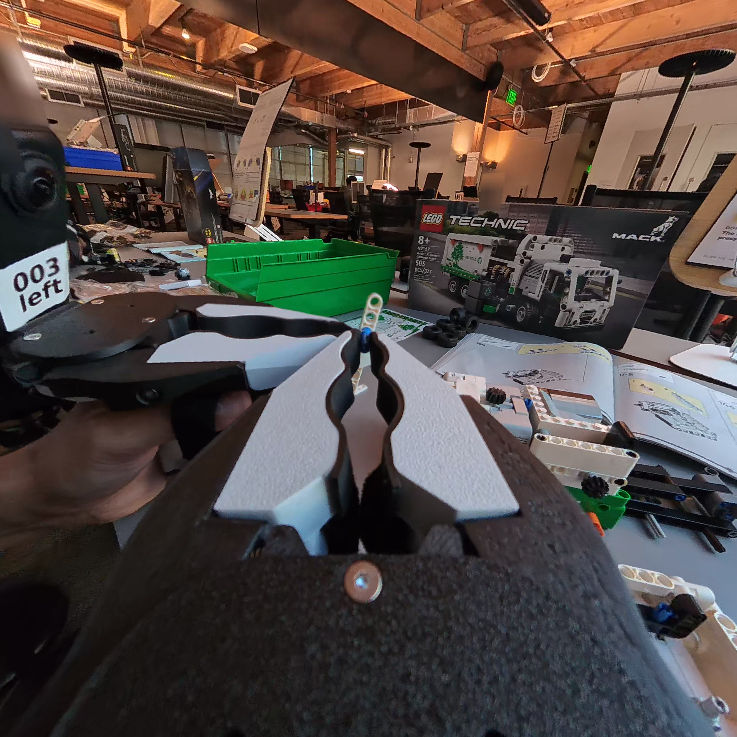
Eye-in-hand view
is the green bin near (299, 271) nearer to camera compared to the white beam near (374, 311)
Return a boolean.
Answer:
false
Checking: how far is the point at (329, 375) from my camera right now? Answer in inches.
Answer:
Depth: 4.1 inches.
What distance is the point at (706, 411) from the camera at? Answer in inches.
Answer:
Estimated at 12.6 inches.
Looking at this photo, what's the depth of the point at (577, 455)? Answer in inches.
Answer:
Its depth is about 7.3 inches.
Compute the depth of the point at (604, 266) in camera coordinates. Answer in inches.
Answer:
Close to 17.5 inches.
In terms of distance to the camera, which is greater: the point at (42, 610) or the point at (577, 446)?
Answer:
The point at (42, 610) is more distant.
I want to know how far the point at (247, 345) is from the camera. Answer in inches.
Answer:
Somewhere near 5.7 inches.
